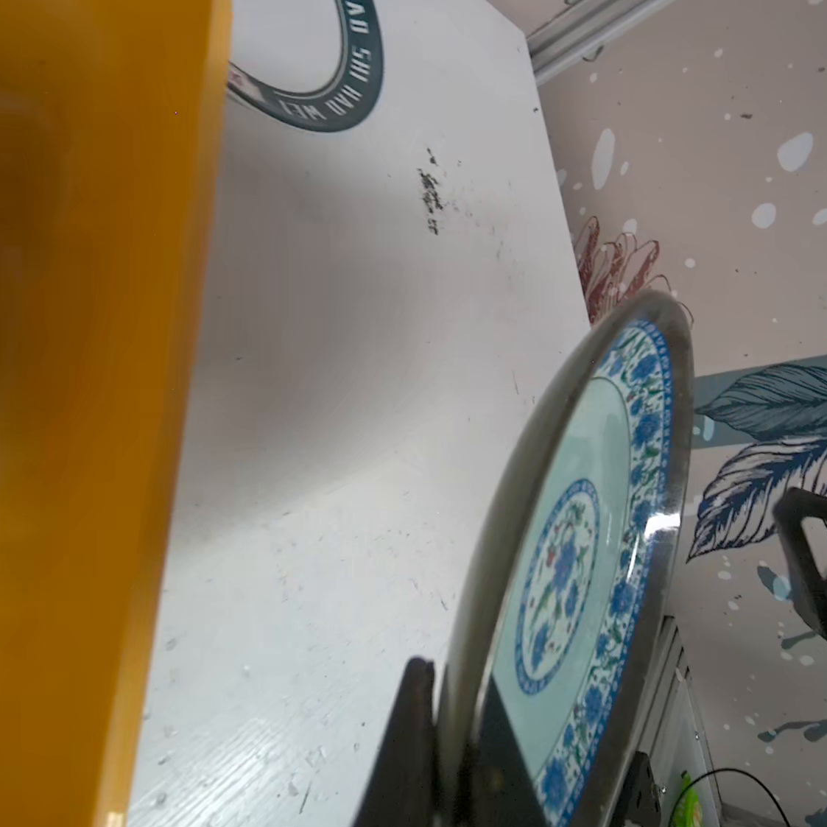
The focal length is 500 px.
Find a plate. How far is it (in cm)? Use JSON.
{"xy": [566, 582], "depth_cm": 14.5}
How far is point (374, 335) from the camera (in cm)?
30.4
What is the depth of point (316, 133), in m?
0.291
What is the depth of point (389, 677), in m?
0.271
